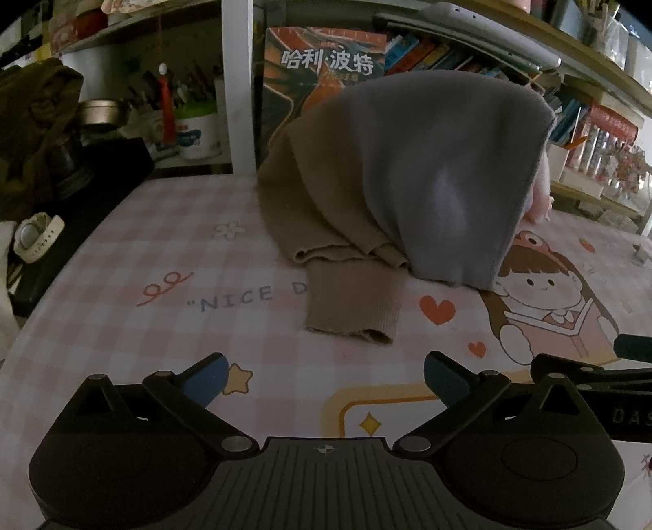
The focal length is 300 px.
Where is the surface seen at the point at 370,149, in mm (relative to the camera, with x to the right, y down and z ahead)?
(45, -121, 266)

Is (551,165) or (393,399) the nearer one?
(393,399)

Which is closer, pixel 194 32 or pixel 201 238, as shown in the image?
pixel 201 238

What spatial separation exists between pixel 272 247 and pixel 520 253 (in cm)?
30.6

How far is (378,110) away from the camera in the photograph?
0.238 metres

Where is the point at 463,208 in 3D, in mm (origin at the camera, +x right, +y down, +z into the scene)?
(124, -61, 242)

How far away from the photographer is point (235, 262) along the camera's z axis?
0.957 feet

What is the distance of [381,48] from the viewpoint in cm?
31.5

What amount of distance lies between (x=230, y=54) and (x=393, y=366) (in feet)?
1.405

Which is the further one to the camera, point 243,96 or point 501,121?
point 243,96

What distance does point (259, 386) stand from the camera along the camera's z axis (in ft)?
0.645

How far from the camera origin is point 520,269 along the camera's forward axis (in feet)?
0.991

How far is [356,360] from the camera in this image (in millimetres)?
215

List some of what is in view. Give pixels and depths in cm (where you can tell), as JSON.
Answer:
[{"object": "pink checked mat", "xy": [163, 261], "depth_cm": 28.8}, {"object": "tan knit sweater", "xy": [326, 220], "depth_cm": 32.0}, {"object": "watch", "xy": [36, 236]}, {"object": "grey-lilac fleece garment", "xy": [443, 183], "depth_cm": 23.3}]

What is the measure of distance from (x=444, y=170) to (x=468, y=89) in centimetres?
7.3

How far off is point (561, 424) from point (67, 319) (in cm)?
35.4

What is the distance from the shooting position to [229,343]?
0.724ft

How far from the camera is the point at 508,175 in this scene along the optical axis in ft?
0.676
